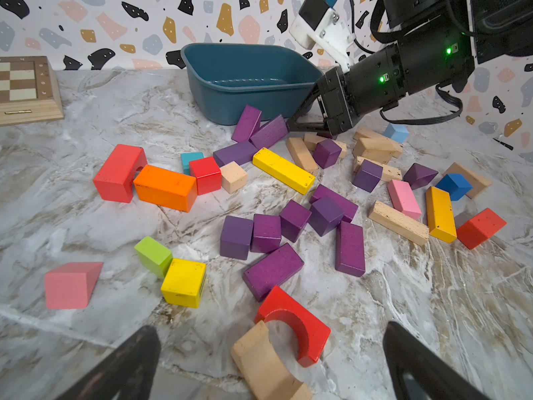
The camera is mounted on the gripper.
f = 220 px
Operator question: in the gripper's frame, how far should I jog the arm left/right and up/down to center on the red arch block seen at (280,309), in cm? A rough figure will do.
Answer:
1 centimeter right, then 6 centimeters down
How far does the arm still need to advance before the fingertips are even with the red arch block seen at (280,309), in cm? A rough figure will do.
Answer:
Approximately 7 centimeters
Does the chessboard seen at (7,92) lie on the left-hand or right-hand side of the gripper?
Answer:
Left
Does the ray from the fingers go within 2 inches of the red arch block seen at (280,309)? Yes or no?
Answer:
No
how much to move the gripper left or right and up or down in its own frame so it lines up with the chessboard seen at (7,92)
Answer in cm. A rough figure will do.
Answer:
33 centimeters left / 8 centimeters up
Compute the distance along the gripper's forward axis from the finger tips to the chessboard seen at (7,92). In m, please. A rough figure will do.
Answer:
Approximately 0.25 meters
